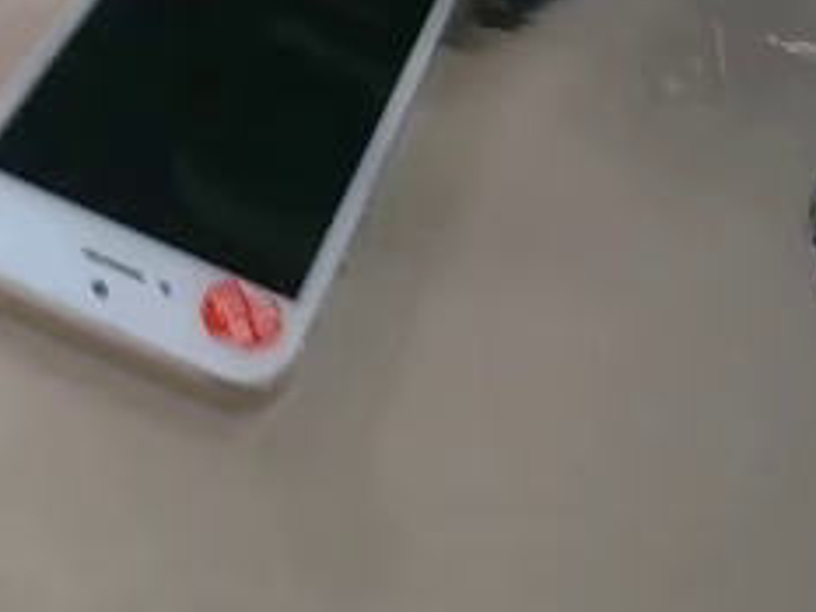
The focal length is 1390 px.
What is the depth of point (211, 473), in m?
0.175
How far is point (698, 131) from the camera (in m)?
0.229
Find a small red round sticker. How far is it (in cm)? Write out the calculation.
Position in the image: (239, 316)
Edges: (203, 297), (279, 335)
Size in pixels = sqrt((279 - 203)^2 + (335 - 297)^2) = 85 px
True size ≈ 1.1 cm
Depth = focal length * true size / size in pixels = 1390 * 1.1 / 85 = 18.0 cm
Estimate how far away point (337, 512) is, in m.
0.174
